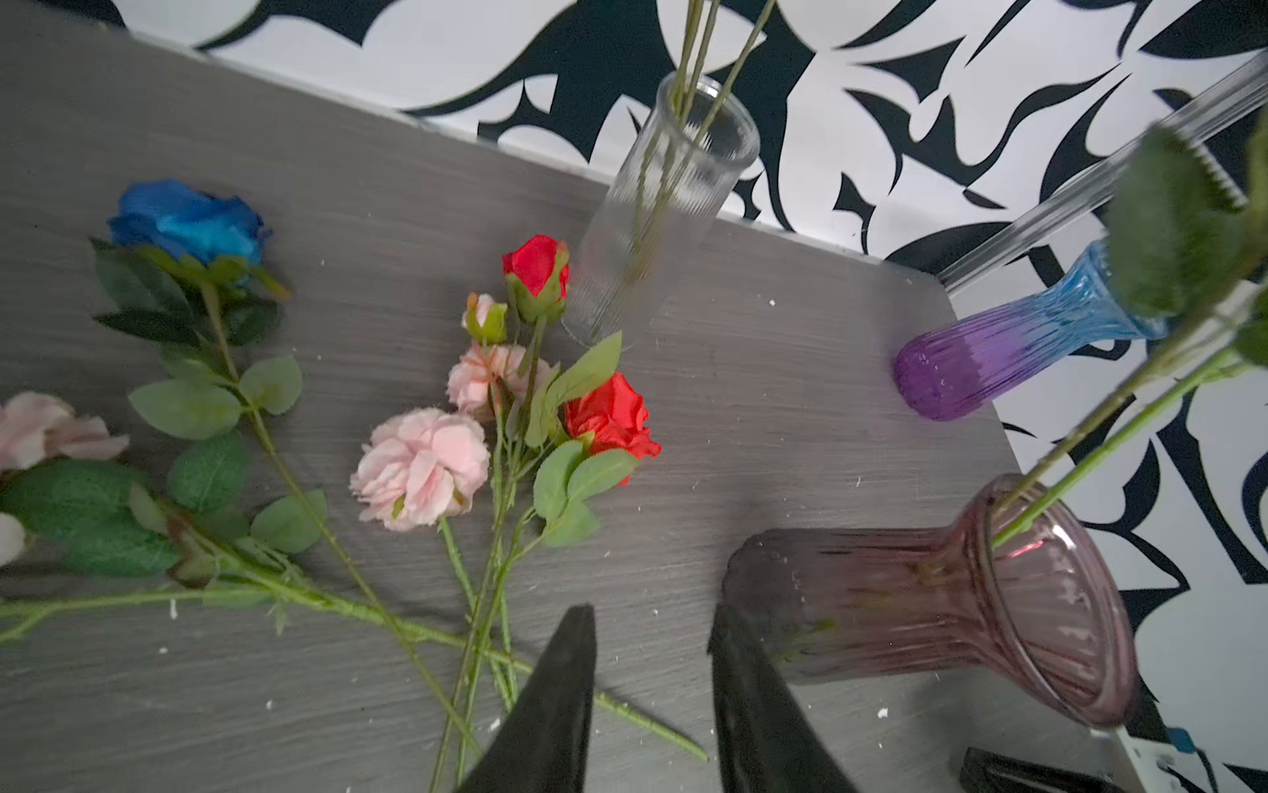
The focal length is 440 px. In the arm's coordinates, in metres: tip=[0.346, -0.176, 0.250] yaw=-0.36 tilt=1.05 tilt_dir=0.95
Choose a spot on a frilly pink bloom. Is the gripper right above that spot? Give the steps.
Frilly pink bloom: pixel (420, 474)
Spot straight below the gripper: (491, 650)
Offset right in the picture ≈ -0.060 m
Offset up in the picture ≈ 0.083 m
Picture right, in the arm's axes = (cos(yaw), sin(yaw)) = (cos(-0.36), sin(-0.36)) = (0.936, -0.352)
Picture up, in the arm's axes = (-sin(yaw), cos(yaw)) = (0.352, 0.936)
Move = offset right * picture right + offset up * picture up = -0.060 * (0.936, -0.352) + 0.083 * (0.352, 0.936) = (-0.027, 0.099) m
Goal = tip + move = (0.346, -0.176) + (-0.027, 0.099) = (0.319, -0.077) m
Length of the move = sqrt((-0.027)^2 + 0.099^2) = 0.103 m
Lined up (within 0.02 m)? 0.103 >= 0.02, so no
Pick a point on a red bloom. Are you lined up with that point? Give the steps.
Red bloom: pixel (609, 414)
Spot straight below the gripper: (491, 650)
Offset right in the picture ≈ 0.051 m
Offset up in the picture ≈ 0.135 m
Picture right, in the arm's axes = (cos(yaw), sin(yaw)) = (cos(-0.36), sin(-0.36)) = (0.936, -0.352)
Picture up, in the arm's axes = (-sin(yaw), cos(yaw)) = (0.352, 0.936)
Move = offset right * picture right + offset up * picture up = 0.051 * (0.936, -0.352) + 0.135 * (0.352, 0.936) = (0.095, 0.108) m
Goal = tip + move = (0.346, -0.176) + (0.095, 0.108) = (0.441, -0.068) m
Length of the move = sqrt(0.095^2 + 0.108^2) = 0.144 m
Lined up (within 0.02 m)? 0.144 >= 0.02, so no
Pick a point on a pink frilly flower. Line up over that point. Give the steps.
Pink frilly flower: pixel (486, 365)
Spot straight below the gripper: (491, 650)
Offset right in the picture ≈ -0.037 m
Offset up in the picture ≈ 0.157 m
Picture right, in the arm's axes = (cos(yaw), sin(yaw)) = (cos(-0.36), sin(-0.36)) = (0.936, -0.352)
Picture up, in the arm's axes = (-sin(yaw), cos(yaw)) = (0.352, 0.936)
Move = offset right * picture right + offset up * picture up = -0.037 * (0.936, -0.352) + 0.157 * (0.352, 0.936) = (0.021, 0.160) m
Goal = tip + move = (0.346, -0.176) + (0.021, 0.160) = (0.367, -0.016) m
Length of the move = sqrt(0.021^2 + 0.160^2) = 0.161 m
Lined up before the move (within 0.02 m)? 0.161 >= 0.02, so no
